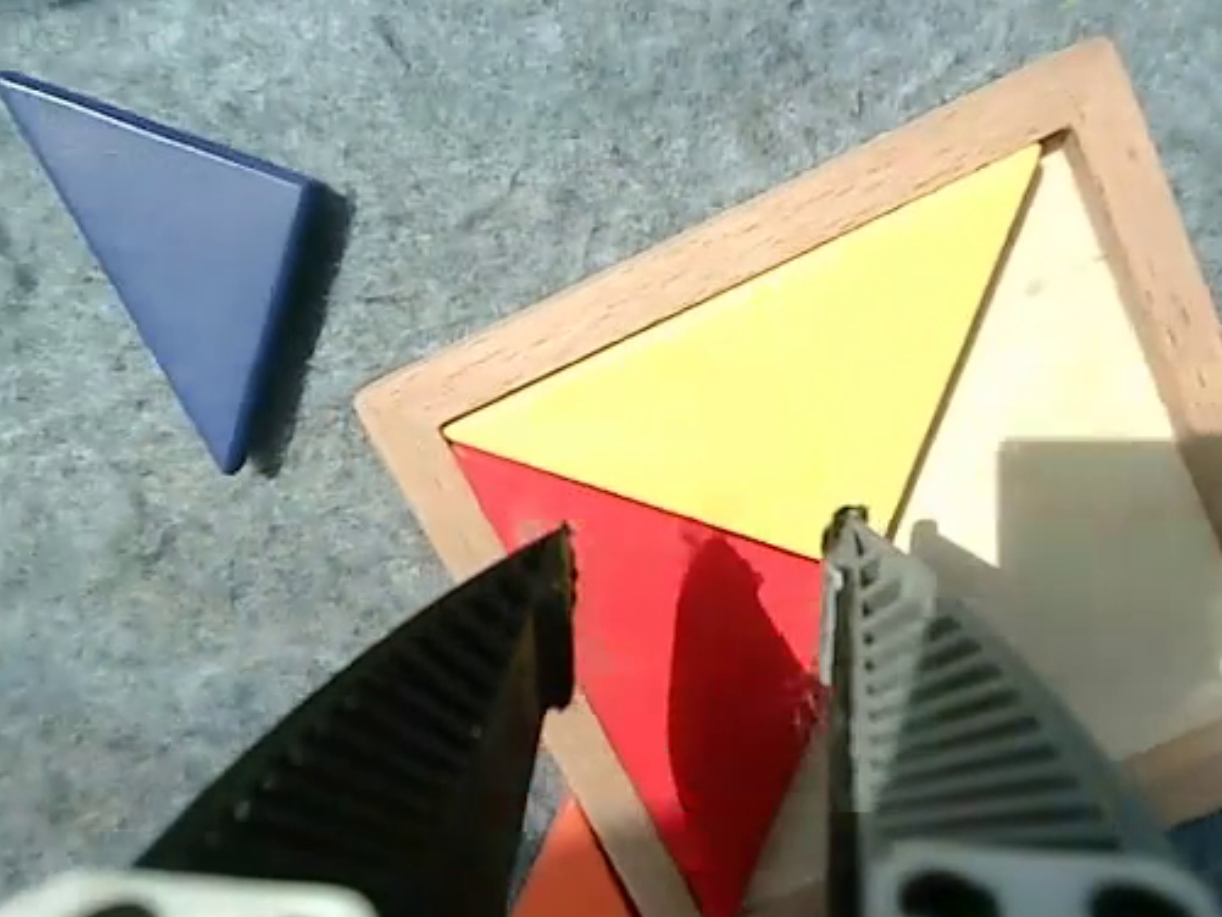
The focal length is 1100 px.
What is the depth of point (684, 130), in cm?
16.5
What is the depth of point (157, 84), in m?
0.17
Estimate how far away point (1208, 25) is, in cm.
15.9
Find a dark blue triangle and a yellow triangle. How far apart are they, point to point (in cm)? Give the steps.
Dark blue triangle: pixel (193, 225), depth ≈ 16.0 cm
Yellow triangle: pixel (779, 403), depth ≈ 16.6 cm
Gap in the image plane ≈ 8.9 cm
Depth gap = 16.6 − 16.0 = 0.6 cm
Distance = √(gap in the image plane² + depth gap²) = √(8.9² + 0.6²) = 8.9 cm
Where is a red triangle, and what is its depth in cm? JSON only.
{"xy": [698, 620], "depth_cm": 17.3}
